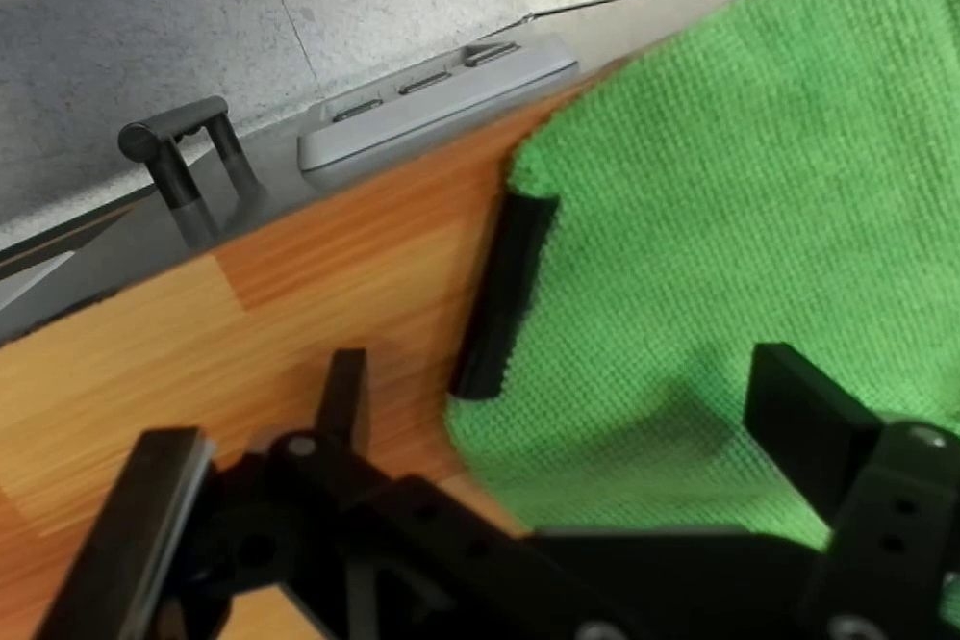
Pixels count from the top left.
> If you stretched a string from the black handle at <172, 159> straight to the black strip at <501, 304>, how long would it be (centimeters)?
20.7 cm
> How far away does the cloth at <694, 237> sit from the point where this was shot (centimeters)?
16.3 cm
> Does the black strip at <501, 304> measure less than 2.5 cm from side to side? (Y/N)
Y
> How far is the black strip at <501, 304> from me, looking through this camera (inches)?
6.6 in
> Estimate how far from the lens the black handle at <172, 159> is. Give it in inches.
12.3 in
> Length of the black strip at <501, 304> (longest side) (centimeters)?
5.2 cm
